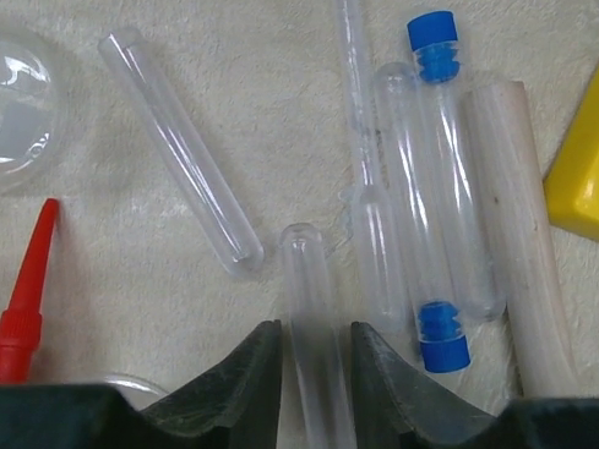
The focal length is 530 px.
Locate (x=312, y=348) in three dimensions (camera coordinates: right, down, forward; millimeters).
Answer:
(4, 35, 154)

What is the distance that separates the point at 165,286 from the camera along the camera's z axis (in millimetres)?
159

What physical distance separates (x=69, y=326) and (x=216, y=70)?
8.8 centimetres

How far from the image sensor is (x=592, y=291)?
0.147 metres

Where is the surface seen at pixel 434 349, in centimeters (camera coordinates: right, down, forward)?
(3.6, 3.4, 14.3)

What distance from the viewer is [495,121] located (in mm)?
138

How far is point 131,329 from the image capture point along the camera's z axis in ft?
0.529

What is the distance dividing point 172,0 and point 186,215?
0.063 m

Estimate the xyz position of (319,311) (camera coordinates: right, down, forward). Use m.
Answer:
(0.006, 0.025, 0.154)

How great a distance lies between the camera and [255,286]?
156mm

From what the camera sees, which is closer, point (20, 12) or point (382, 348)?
point (382, 348)

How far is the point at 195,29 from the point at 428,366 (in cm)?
11.6

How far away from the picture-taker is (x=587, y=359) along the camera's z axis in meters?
0.148

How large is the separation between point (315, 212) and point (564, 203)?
0.220 ft

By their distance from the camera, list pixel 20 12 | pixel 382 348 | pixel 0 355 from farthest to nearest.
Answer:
pixel 20 12, pixel 0 355, pixel 382 348

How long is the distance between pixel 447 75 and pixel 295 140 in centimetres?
4.6

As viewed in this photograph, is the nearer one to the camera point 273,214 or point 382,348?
point 382,348

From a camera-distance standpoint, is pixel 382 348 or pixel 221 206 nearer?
pixel 382 348

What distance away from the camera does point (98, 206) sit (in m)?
0.160

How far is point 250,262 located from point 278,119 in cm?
4.2

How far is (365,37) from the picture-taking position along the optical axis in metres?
0.149

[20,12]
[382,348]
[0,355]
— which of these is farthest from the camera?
[20,12]

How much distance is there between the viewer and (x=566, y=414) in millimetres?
33
